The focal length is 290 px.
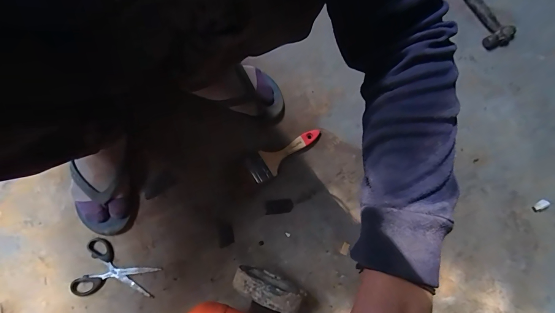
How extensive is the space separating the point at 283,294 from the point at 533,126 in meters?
0.616

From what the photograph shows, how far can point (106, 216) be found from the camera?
0.511 m

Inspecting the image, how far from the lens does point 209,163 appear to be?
54.9 cm

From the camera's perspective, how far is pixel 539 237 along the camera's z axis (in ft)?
1.786

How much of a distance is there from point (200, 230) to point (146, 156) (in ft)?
0.571

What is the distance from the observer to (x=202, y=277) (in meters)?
0.511

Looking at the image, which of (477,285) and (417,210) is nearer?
(417,210)

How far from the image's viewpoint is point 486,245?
52.4 cm

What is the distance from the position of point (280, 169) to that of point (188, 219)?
0.651 ft

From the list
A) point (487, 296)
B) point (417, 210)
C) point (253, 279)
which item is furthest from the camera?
point (487, 296)

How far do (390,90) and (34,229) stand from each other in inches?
25.41

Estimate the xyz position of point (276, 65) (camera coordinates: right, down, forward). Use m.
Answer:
(-0.002, -0.193, 0.609)

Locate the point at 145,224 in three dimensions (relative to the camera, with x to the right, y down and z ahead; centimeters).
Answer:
(-24.7, 12.7, 53.3)

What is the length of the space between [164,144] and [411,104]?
458mm

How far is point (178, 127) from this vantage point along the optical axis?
54.7 cm

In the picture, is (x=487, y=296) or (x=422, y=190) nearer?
(x=422, y=190)

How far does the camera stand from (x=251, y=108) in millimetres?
564

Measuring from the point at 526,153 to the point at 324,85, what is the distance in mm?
434

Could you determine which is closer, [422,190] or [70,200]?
[422,190]

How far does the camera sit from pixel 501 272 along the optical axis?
0.520 m

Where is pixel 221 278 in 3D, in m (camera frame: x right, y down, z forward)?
(-0.100, 0.217, 0.511)

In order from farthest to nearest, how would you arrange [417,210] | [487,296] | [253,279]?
[487,296] → [253,279] → [417,210]

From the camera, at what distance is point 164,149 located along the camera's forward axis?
54.9 cm
